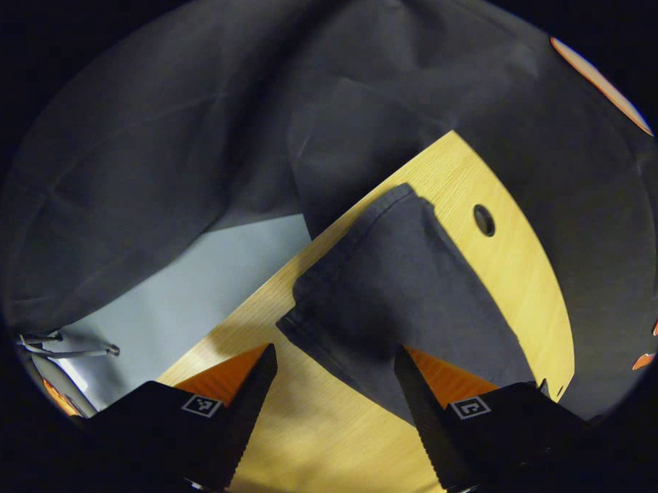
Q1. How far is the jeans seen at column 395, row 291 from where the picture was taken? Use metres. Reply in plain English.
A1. Estimated at 0.190 metres.

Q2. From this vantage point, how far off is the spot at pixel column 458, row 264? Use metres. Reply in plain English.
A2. About 0.224 metres.

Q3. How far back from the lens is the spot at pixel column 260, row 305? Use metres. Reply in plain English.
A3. 0.157 metres, roughly.

